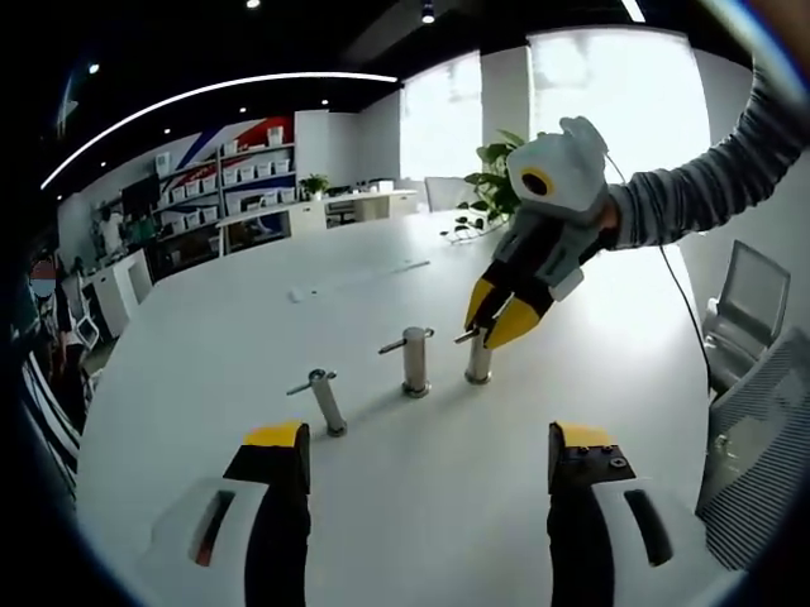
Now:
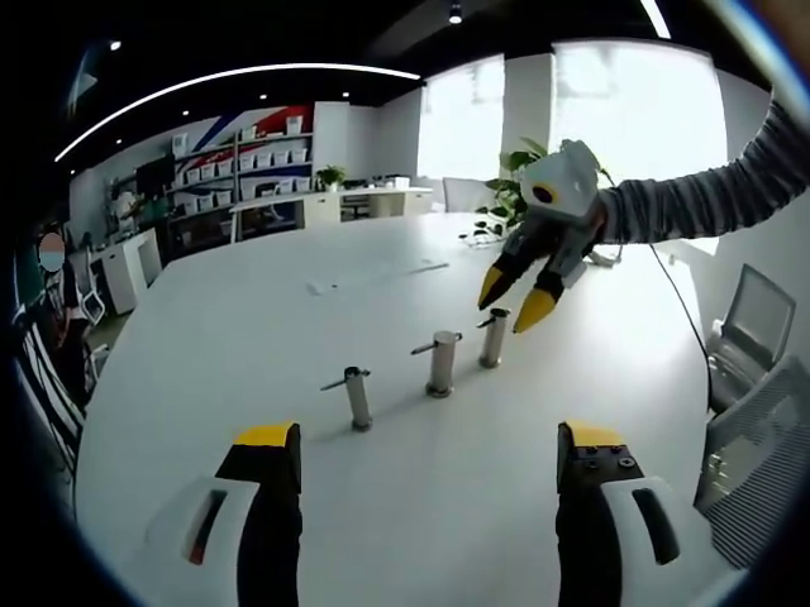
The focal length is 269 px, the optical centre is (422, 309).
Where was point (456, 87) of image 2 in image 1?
[433, 87]
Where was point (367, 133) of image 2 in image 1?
[348, 139]
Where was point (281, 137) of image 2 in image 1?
[263, 149]
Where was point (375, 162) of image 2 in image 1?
[358, 168]
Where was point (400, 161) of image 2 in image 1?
[383, 165]
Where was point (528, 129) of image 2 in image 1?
[506, 122]
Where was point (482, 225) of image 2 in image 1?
[463, 221]
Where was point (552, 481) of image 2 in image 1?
[543, 482]
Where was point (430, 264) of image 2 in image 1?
[412, 263]
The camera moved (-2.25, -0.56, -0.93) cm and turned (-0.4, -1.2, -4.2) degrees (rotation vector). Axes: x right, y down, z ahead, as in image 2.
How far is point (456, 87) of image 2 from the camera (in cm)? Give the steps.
In image 1: (433, 87)
Lens distortion: too large to triangulate
Depth by eye ≈ 290.2 cm
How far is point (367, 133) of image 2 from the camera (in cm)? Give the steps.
In image 1: (348, 139)
Lens distortion: too large to triangulate
Depth by eye ≈ 464.8 cm
